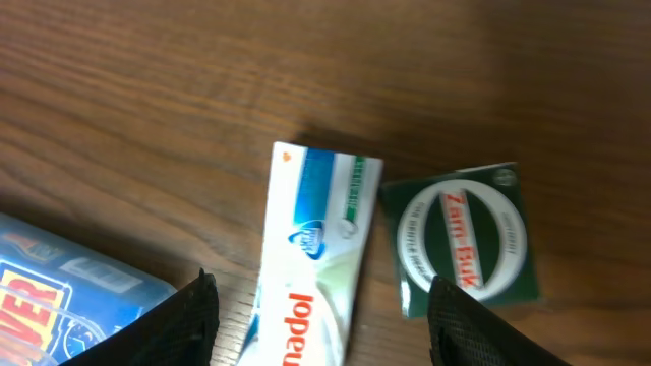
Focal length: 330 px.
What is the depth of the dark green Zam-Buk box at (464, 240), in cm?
14.6
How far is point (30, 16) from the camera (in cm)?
20.1
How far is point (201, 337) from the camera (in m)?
0.08
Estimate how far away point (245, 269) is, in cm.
18.3
